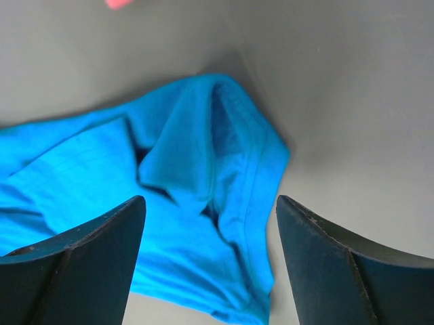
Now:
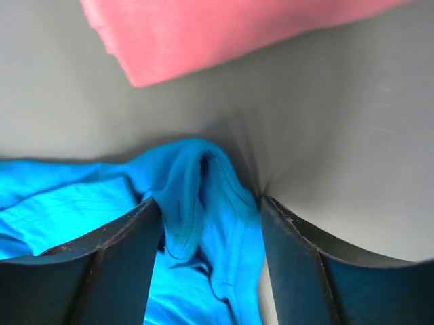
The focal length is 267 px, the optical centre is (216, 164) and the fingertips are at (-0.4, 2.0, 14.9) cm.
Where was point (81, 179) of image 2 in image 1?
[79, 130]
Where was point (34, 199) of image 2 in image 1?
[41, 159]
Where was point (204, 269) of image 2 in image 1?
[210, 212]
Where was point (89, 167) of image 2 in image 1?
[85, 117]
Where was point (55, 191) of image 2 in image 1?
[59, 146]
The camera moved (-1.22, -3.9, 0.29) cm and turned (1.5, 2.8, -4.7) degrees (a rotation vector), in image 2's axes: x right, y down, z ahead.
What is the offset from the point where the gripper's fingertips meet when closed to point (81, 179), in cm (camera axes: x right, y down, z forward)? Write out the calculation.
In image 1: (79, 130)
Lens distortion: small
Corrected for the turn = (79, 130) rotated by (-1.5, -2.8, 4.7) degrees = (66, 124)
Parallax in y = 124 - 179 = -55 px
Pixels from centre = 124 - 164 = -40 px
Depth = (focal length * move down - pixels from centre * move ahead) / parallax = (267 * (-3.9) - (-40) * 0.29) / (-55) = (-1041.3 - (-11.6)) / (-55) = -1029.7 / (-55) = 18.7 cm
Right of the camera ~ -9.6 cm
Down from the camera ~ 1.0 cm
From the fingertips = (right, down, depth) - fingertips = (-9.6, 1.0, 18.7) - (-0.4, 2.0, 14.9) = (-9.2, -1.0, 3.8) cm
Would the fingertips close on that exact spot? no
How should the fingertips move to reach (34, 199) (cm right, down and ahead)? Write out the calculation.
In image 1: (41, 159)
Lens distortion: small
Corrected for the turn = (41, 159) rotated by (-1.5, -2.8, 4.7) degrees = (23, 151)
Parallax in y = 151 - 199 = -48 px
Pixels from centre = 151 - 164 = -13 px
Depth = (focal length * move down - pixels from centre * move ahead) / parallax = (267 * (-3.9) - (-13) * 0.29) / (-48) = (-1041.3 - (-3.77)) / (-48) = -1037.53 / (-48) = 21.6 cm
Right of the camera ~ -14.9 cm
Down from the camera ~ 2.9 cm
From the fingertips = (right, down, depth) - fingertips = (-14.9, 2.9, 21.6) - (-0.4, 2.0, 14.9) = (-14.5, 0.9, 6.7) cm
Would the fingertips close on that exact spot? no
